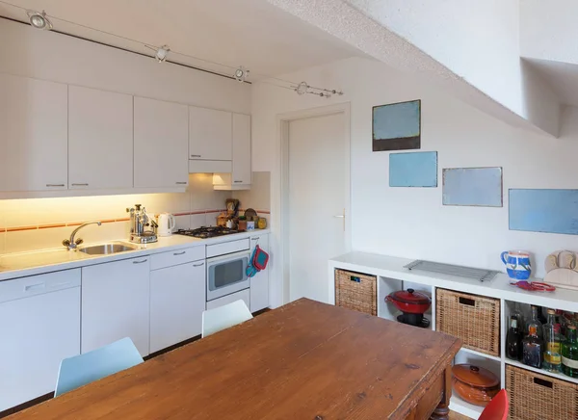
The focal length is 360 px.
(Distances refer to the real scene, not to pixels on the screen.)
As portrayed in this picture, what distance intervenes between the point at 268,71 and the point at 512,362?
312 centimetres

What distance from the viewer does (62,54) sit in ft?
8.70

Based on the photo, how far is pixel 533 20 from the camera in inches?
58.6

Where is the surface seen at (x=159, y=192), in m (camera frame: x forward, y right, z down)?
(3.22, -1.15, -0.16)

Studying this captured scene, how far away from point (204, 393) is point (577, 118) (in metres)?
2.53

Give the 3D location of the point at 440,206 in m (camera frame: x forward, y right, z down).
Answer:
(2.74, 1.15, -0.03)

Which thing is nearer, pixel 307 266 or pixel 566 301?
pixel 566 301

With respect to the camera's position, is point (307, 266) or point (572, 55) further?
point (307, 266)

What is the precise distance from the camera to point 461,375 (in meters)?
2.33

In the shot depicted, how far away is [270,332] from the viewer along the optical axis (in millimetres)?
1630

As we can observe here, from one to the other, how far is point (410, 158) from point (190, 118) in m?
2.04

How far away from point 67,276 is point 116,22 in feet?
5.73

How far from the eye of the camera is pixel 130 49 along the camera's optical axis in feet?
9.82

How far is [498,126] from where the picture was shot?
2.46 meters

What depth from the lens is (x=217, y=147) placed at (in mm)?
3680

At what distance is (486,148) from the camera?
251 cm

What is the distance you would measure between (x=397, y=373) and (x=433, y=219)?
1.74 m

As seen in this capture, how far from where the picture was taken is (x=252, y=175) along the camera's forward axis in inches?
160

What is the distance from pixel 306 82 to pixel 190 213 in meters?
1.80

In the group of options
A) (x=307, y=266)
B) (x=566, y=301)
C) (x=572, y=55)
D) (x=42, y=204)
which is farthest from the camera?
(x=307, y=266)

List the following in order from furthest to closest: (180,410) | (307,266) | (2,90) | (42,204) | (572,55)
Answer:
(307,266) → (42,204) → (2,90) → (572,55) → (180,410)

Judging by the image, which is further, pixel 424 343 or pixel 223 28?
pixel 223 28

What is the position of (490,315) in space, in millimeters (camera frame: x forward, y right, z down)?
(2148, 1198, 626)
